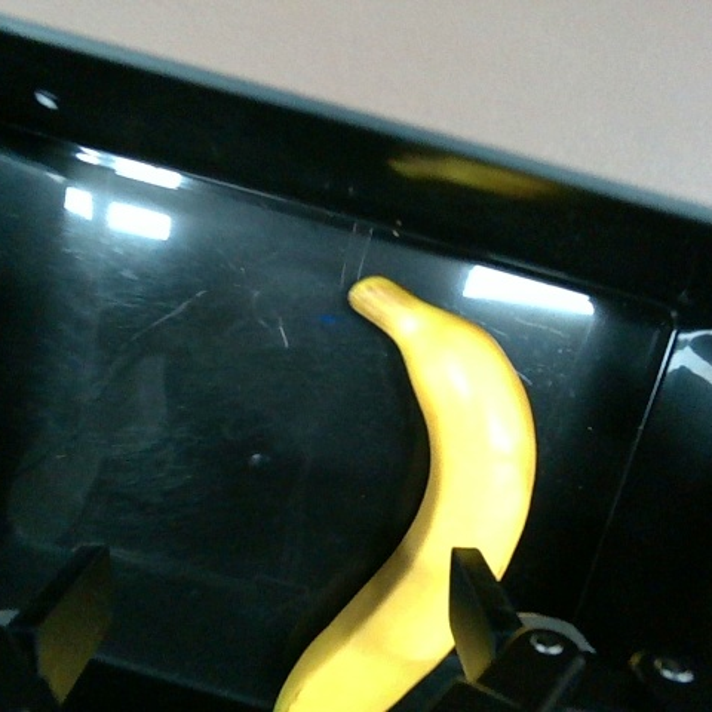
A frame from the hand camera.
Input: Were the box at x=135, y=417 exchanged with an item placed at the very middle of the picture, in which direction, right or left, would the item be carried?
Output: Left.
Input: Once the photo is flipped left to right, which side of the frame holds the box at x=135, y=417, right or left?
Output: Right.
